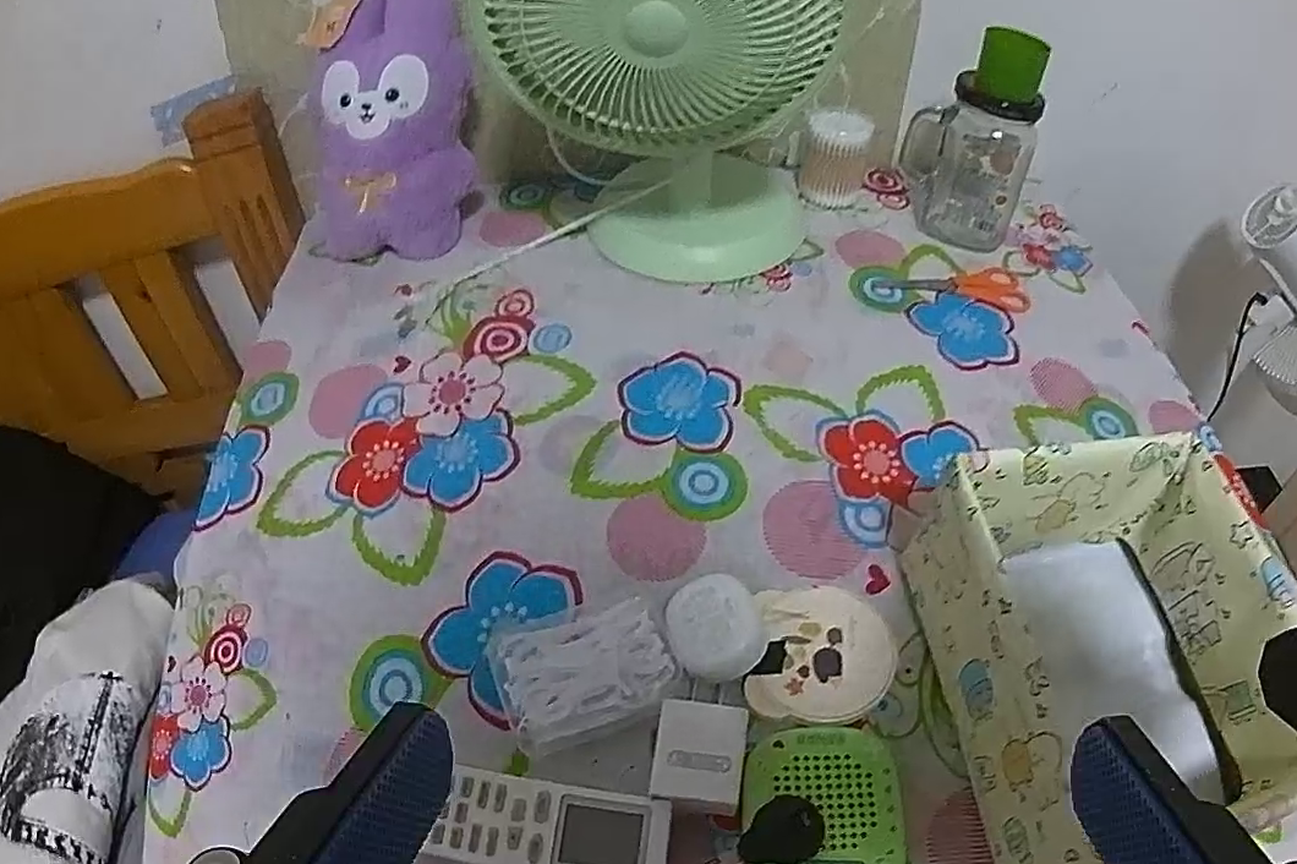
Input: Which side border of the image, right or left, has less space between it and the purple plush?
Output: left
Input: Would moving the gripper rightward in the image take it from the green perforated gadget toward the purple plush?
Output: no
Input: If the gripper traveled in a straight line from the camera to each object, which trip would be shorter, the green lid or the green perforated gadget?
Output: the green perforated gadget
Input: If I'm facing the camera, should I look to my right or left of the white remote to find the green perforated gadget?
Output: left
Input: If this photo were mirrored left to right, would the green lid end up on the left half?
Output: yes
